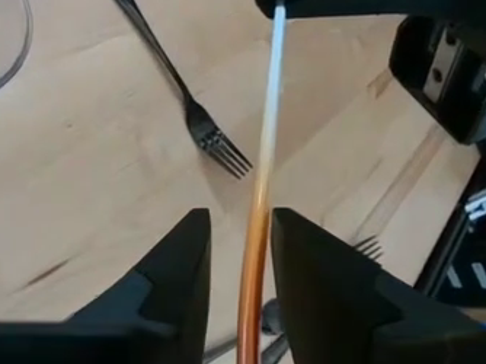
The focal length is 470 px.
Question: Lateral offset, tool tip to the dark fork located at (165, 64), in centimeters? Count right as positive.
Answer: -3.2

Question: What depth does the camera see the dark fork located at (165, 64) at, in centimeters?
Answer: 32.4

